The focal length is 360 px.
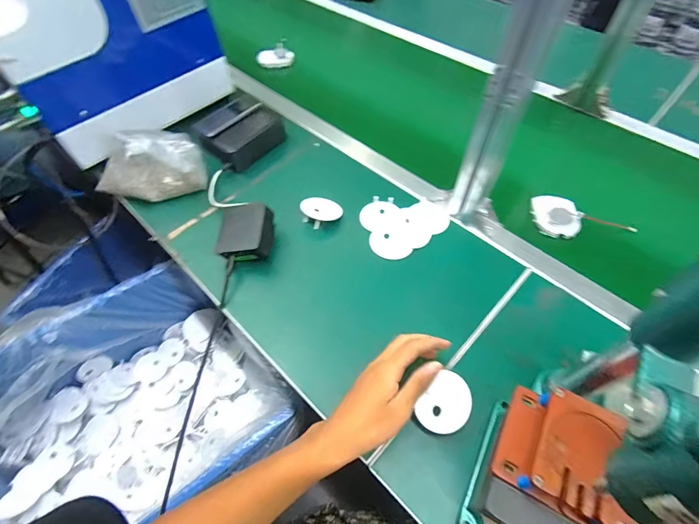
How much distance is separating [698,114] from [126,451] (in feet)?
4.399

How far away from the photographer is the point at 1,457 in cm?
65.3

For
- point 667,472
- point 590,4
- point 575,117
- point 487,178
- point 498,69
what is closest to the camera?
point 667,472

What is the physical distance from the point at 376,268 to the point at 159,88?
50.6 centimetres

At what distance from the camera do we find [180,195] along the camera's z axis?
0.614 m

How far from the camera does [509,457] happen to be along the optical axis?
0.324 meters

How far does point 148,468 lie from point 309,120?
0.758 metres

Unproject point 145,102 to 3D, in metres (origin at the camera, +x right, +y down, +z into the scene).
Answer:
(-0.360, -0.280, 0.637)

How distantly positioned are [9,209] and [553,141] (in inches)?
55.98

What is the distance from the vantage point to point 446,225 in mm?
553

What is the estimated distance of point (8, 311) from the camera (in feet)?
3.066

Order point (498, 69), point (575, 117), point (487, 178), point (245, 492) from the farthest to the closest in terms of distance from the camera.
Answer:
point (575, 117), point (487, 178), point (498, 69), point (245, 492)

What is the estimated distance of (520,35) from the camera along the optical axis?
13.83 inches

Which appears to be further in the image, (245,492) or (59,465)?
(59,465)

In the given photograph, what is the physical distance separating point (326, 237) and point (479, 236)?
0.231m

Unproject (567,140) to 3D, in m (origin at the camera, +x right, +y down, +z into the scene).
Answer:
(0.502, -0.280, 0.834)

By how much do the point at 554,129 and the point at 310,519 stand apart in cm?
92.8

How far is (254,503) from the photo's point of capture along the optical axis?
13.32 inches

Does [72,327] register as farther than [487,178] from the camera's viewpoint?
Yes

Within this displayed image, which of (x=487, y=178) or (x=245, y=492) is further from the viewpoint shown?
(x=487, y=178)

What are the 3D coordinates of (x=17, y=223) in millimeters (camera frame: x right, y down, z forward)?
(-964, -113, 1051)

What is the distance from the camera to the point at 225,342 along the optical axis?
0.822 m

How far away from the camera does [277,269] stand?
53.6 centimetres
